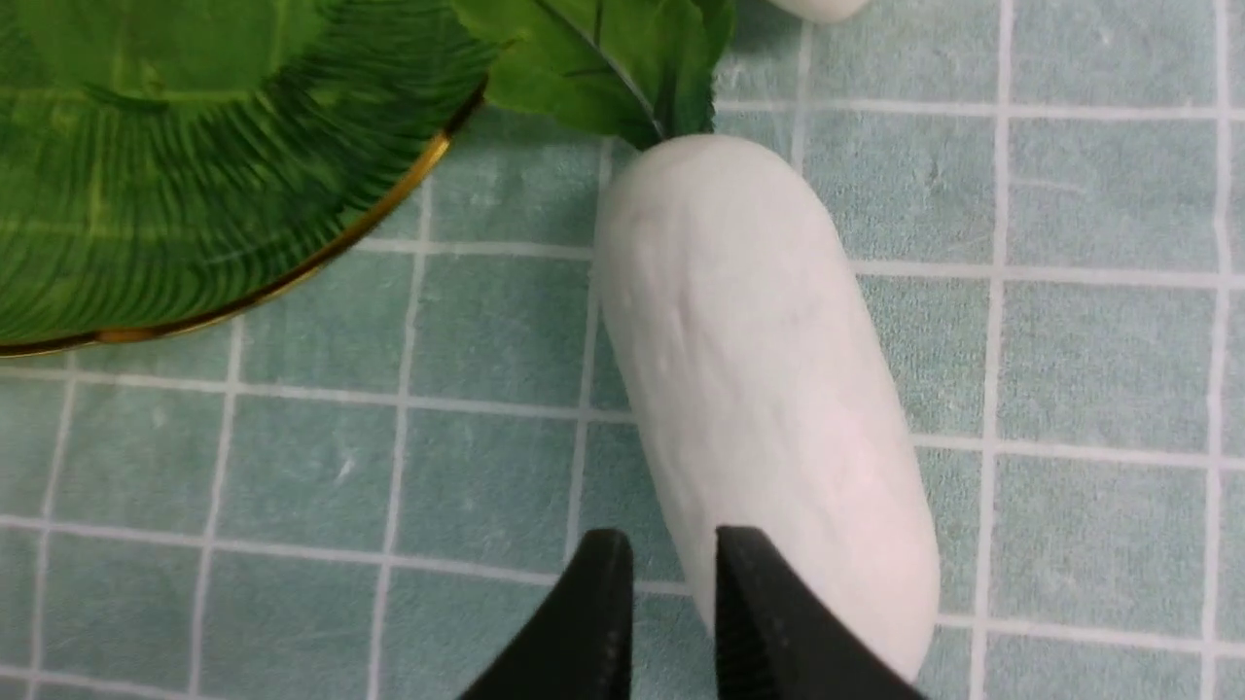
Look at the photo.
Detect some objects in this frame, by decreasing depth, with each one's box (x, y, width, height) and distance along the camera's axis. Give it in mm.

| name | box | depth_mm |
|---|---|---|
| green leaf-patterned plate | [0, 0, 494, 356] | 241 |
| white object | [595, 135, 345, 547] | 162 |

